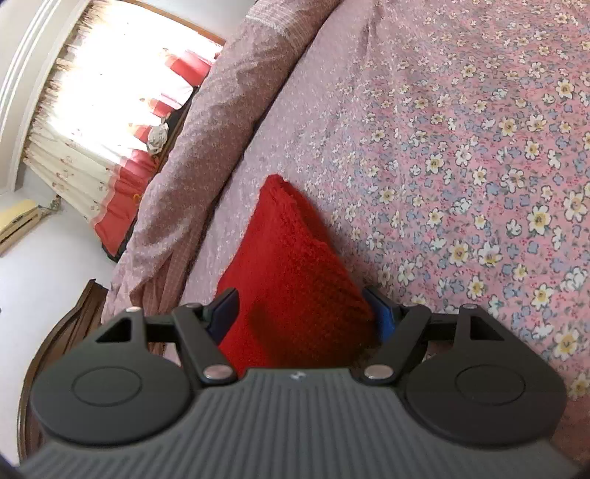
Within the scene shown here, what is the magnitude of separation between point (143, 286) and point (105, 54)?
8.503 feet

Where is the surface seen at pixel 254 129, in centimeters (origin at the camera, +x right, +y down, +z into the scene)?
(-9.9, -22.2, 58.5)

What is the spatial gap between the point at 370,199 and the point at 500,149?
0.300 ft

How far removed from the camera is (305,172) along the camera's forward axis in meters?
0.28

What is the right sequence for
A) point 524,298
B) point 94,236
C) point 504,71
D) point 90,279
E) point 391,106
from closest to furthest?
point 524,298
point 504,71
point 391,106
point 90,279
point 94,236

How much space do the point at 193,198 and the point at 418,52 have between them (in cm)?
52.9

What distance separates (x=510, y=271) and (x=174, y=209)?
0.61m

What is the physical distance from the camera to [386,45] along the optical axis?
0.23 meters

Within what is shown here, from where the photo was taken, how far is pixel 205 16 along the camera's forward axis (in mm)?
1923

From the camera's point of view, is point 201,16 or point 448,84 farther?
point 201,16

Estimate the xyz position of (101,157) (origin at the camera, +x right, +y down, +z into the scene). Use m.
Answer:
(-1.920, -0.680, 2.091)

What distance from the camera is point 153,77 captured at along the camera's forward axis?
200.3 centimetres

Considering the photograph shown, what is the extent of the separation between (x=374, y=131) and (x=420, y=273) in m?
0.12

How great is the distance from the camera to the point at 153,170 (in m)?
2.33

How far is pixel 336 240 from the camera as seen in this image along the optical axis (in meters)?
0.19

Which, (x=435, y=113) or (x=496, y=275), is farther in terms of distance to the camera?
(x=435, y=113)

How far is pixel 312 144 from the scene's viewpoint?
0.948ft

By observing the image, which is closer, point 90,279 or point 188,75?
point 90,279

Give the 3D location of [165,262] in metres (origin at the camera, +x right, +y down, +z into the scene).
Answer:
(-0.315, 0.082, 0.589)

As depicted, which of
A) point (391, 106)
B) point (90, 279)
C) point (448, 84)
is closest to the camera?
point (448, 84)

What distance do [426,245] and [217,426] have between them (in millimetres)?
121

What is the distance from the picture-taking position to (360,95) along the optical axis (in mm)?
235

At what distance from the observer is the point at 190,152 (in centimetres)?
54.6
